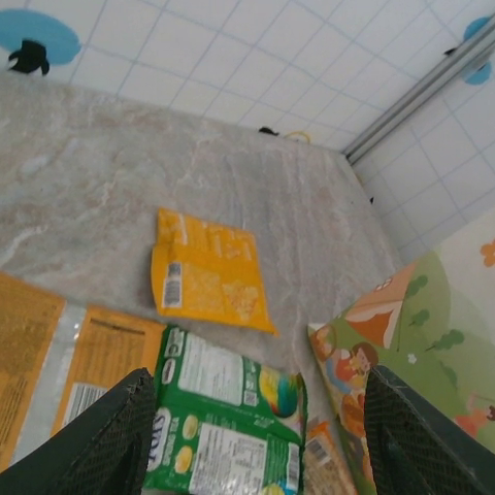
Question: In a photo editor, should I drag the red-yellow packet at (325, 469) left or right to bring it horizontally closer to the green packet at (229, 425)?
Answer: Left

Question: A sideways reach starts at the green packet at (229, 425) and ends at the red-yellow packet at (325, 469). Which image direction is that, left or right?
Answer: Right

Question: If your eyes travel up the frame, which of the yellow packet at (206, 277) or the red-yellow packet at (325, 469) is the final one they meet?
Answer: The yellow packet

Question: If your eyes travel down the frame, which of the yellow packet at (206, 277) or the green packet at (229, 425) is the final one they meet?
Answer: The green packet

